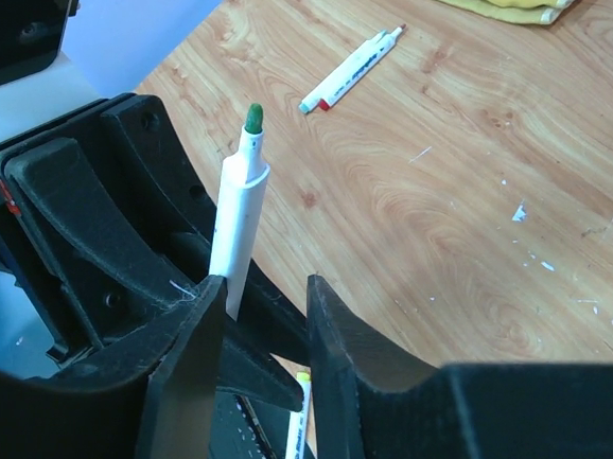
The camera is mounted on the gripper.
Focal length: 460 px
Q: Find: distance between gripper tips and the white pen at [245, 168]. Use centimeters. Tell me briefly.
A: The gap from the gripper tips to the white pen at [245, 168] is around 4.7 cm.
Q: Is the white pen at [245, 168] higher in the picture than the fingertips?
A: Yes.
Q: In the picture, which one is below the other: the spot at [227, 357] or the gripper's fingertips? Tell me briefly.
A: The spot at [227, 357] appears below the gripper's fingertips in the picture.
